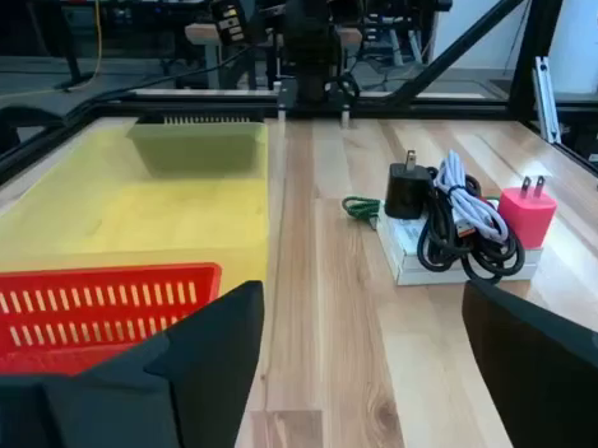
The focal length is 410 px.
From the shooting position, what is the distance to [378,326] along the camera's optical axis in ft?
0.966

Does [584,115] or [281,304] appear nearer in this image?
[281,304]

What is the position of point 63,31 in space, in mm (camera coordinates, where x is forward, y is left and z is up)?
(4589, 2512, 2066)

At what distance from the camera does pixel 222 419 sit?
0.259 feet

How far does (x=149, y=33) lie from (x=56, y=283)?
515.4 cm

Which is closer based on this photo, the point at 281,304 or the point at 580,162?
the point at 281,304

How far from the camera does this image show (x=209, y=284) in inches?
10.24

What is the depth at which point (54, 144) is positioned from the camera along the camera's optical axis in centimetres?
60.5

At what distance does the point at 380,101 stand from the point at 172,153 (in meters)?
0.395

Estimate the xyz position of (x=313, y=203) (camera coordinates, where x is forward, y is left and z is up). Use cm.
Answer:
(45.7, -1.6, 2.3)

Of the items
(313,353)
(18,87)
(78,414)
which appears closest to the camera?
(78,414)

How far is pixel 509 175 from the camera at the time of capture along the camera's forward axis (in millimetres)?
517

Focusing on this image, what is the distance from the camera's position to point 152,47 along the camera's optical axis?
4.803 meters

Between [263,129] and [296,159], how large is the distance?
0.324 ft

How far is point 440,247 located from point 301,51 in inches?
19.25

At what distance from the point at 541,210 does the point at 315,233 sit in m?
0.198

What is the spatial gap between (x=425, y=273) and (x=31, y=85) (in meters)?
5.127

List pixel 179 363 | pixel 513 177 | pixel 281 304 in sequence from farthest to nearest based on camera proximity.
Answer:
pixel 513 177, pixel 281 304, pixel 179 363

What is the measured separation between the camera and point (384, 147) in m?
0.607

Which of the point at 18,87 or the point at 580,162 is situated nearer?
the point at 580,162

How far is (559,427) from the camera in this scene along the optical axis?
2.62 inches

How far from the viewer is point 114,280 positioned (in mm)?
262

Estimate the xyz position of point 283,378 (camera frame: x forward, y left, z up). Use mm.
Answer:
(258, 9, -97)
